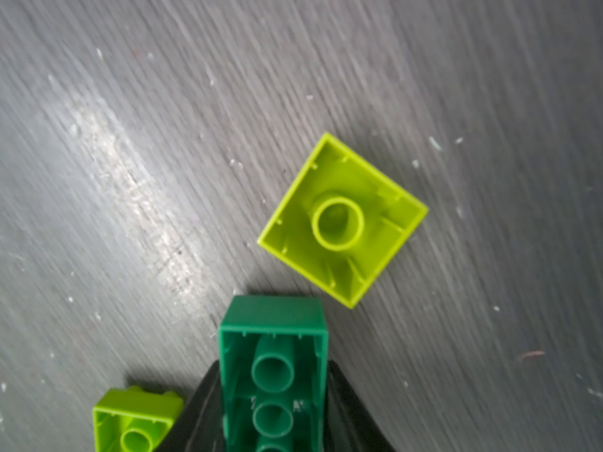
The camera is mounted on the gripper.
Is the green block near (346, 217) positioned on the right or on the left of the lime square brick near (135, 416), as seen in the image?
right
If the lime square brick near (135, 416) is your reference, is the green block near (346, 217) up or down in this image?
up
